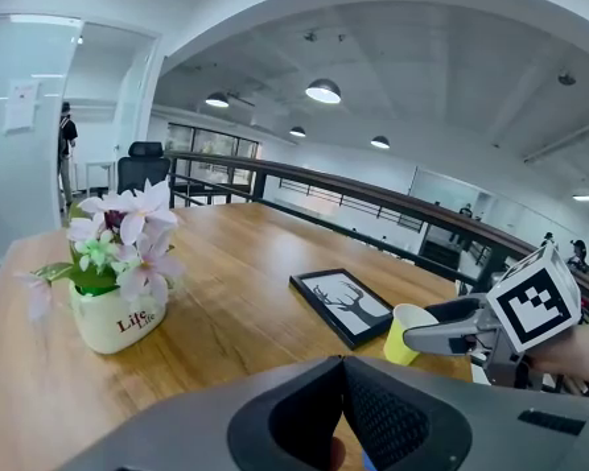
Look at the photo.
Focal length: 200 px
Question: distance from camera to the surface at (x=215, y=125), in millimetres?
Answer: 5101 millimetres from the camera.

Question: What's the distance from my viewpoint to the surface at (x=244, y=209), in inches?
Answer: Roughly 36.4 inches.

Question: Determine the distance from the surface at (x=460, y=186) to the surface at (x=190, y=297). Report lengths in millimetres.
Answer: I'd say 5838 millimetres.

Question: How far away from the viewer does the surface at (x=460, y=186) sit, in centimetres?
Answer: Roughly 398.7 centimetres from the viewpoint.

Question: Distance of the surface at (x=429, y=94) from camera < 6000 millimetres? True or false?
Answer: True.

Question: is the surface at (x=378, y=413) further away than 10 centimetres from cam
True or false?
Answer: False.

